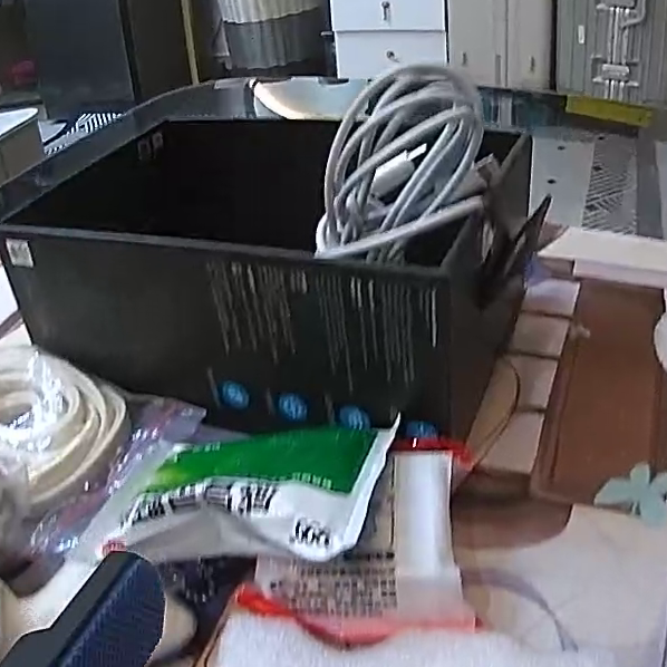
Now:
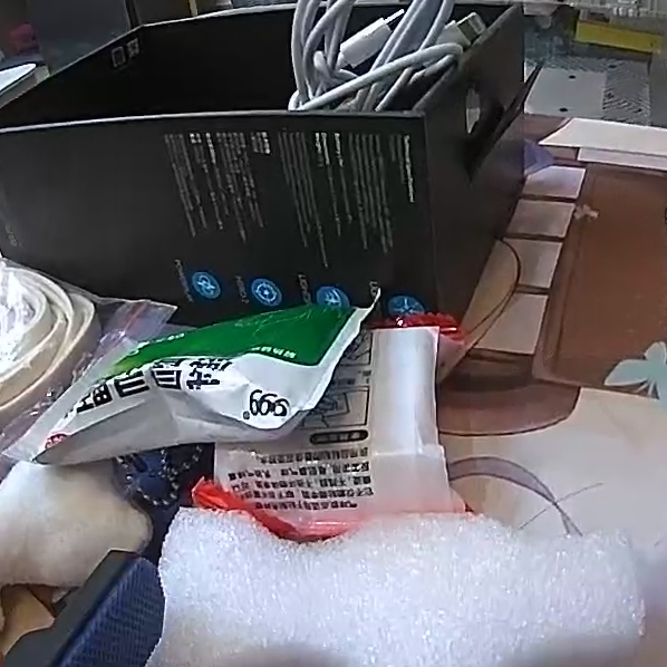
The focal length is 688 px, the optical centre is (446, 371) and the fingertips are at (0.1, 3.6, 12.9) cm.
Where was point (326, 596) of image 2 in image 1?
out of view
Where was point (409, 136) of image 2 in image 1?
[436, 291]
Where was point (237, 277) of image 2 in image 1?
[265, 390]
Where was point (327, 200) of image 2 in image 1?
[357, 336]
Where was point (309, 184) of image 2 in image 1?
[341, 321]
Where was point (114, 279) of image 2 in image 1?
[144, 378]
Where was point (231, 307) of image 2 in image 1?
[259, 418]
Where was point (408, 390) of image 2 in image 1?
[428, 516]
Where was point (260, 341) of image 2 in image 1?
[297, 466]
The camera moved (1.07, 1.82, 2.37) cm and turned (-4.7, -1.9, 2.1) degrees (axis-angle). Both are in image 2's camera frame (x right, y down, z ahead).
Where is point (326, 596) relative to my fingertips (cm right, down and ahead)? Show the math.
In image 1: out of view, so can't triangulate
Depth ≈ 11.9 cm
Right of the camera ≈ -2.2 cm
Down from the camera ≈ 4.1 cm
From the fingertips = (right, down, depth) − fingertips = (-2.2, 4.1, 11.9) − (0.1, 3.6, 12.9) = (-2.3, 0.5, -1.0) cm
Would closing now pinch that exact spot? maybe
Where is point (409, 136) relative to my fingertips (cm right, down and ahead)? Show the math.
In image 1: (436, 291)
Lens distortion: too large to triangulate
Depth ≈ 14.9 cm
Right of the camera ≈ -0.8 cm
Down from the camera ≈ -5.3 cm
From the fingertips = (right, down, depth) − fingertips = (-0.8, -5.3, 14.9) − (0.1, 3.6, 12.9) = (-0.9, -8.9, 2.0) cm
Would closing now pinch that exact spot? no
